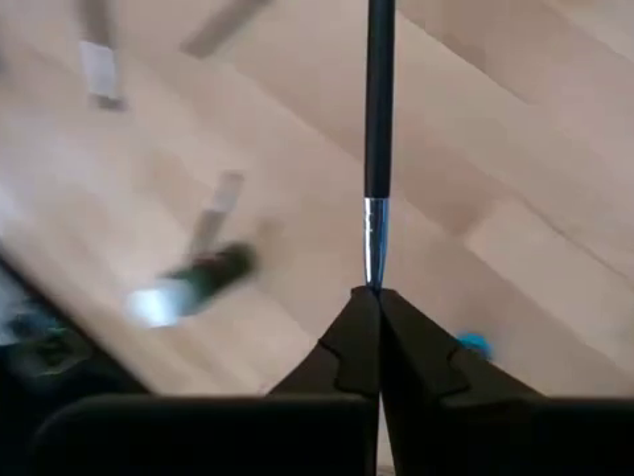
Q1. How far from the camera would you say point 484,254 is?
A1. ~0.285 m.

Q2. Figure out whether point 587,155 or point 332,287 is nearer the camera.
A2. Point 587,155.

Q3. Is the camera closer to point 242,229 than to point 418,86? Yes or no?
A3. No.

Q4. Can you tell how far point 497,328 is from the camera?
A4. ~0.295 m.

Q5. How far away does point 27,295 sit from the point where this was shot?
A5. ~0.487 m.

